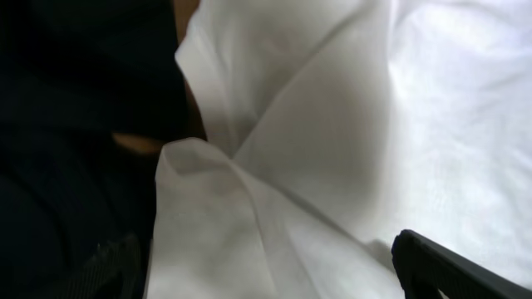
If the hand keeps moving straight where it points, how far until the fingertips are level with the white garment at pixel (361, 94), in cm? 11.0 cm
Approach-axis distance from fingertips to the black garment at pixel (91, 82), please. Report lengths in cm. 7.3 cm
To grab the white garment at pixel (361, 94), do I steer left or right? right
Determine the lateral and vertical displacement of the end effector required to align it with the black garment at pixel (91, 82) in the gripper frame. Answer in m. left by 0.093 m, up by 0.042 m
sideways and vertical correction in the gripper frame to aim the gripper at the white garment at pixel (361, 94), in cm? right by 6.4 cm, up by 2.6 cm
